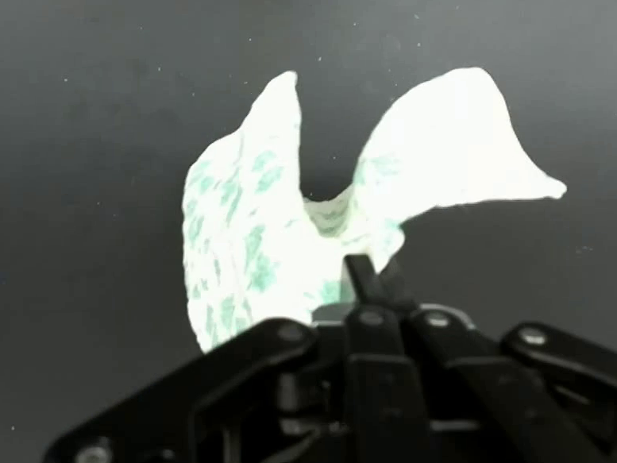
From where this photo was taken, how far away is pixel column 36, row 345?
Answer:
approximately 41.3 centimeters
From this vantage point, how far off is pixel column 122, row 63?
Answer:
approximately 39.5 centimeters
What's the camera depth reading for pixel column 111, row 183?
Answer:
approximately 40.4 centimeters
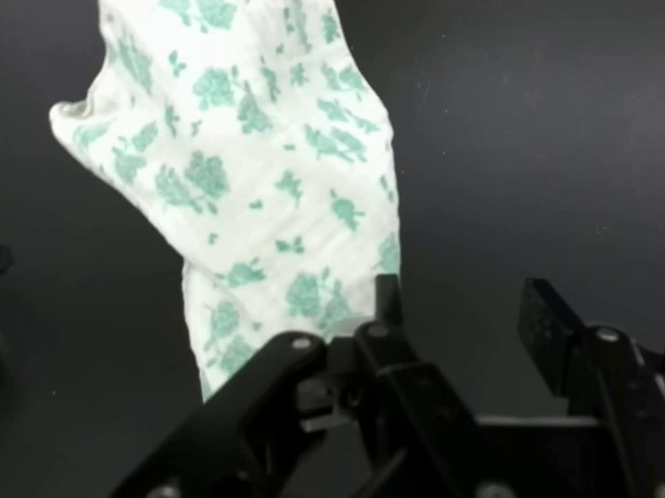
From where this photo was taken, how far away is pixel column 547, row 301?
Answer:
approximately 14.3 centimeters
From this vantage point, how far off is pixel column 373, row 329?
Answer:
approximately 12.6 centimeters
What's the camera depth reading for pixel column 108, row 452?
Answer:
approximately 40.7 centimeters
